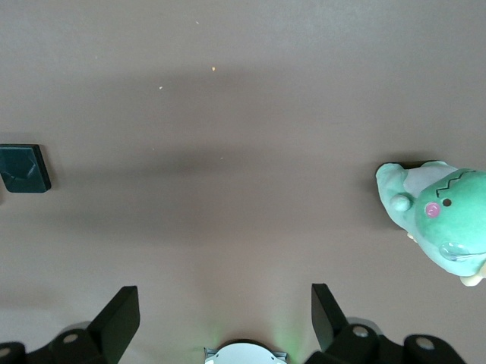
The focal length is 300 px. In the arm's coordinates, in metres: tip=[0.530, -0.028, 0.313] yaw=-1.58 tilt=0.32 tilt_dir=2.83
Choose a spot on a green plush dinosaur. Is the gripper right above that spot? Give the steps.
Green plush dinosaur: pixel (434, 200)
Where the gripper would land: (255, 138)
Offset right in the image ~ 0.207 m
Offset up in the image ~ -0.032 m
Image right, in the arm's axes = (cos(yaw), sin(yaw)) = (cos(-1.58), sin(-1.58)) = (-0.009, -1.000)
Image up, in the arm's axes = (-sin(yaw), cos(yaw)) = (1.000, -0.009)
Move = offset right * image right + offset up * image up = 0.207 * (-0.009, -1.000) + (-0.032) * (1.000, -0.009) = (-0.034, -0.207) m
Goal = tip + move = (0.530, -0.028) + (-0.034, -0.207) = (0.496, -0.235) m
Length of the move = sqrt((-0.034)**2 + (-0.207)**2) = 0.210 m
Lined up (within 0.02 m)? 0.210 >= 0.02, so no
